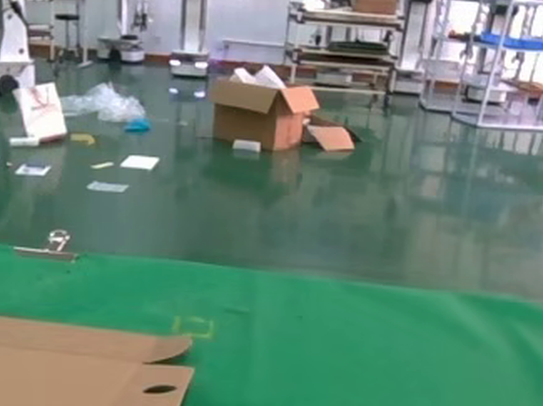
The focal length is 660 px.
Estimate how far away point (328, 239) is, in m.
2.880
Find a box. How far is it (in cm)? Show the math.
Pixel: (264, 116)
Edge pixels: (214, 111), (303, 119)
Span in the image = √((303 − 214)² + (119 − 111)²) = 89 px
True span ≈ 54.6 cm
Depth = focal length × true span / span in the image = 660 × 54.6 / 89 = 404.9 cm
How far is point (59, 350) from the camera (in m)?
0.562
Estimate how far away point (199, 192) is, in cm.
327.8
